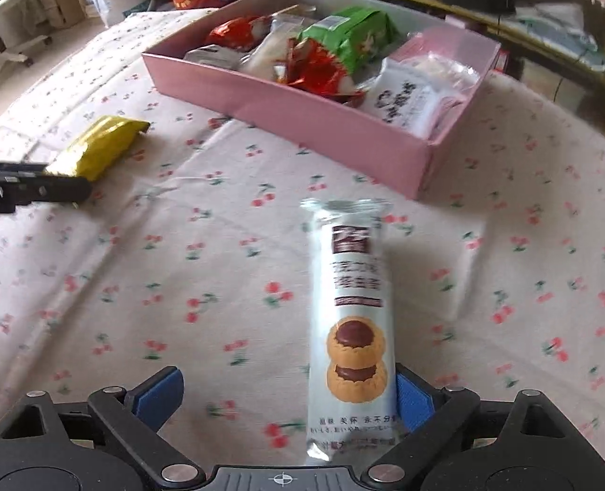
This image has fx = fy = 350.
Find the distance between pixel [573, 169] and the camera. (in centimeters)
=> 22 cm.
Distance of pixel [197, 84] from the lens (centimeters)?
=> 24 cm.
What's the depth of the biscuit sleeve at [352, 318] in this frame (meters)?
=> 0.14 m.
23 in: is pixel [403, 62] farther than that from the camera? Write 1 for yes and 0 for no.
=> 0
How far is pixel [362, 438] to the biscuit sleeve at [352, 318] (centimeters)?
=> 5 cm.
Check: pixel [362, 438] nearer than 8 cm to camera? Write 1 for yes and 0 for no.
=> 0
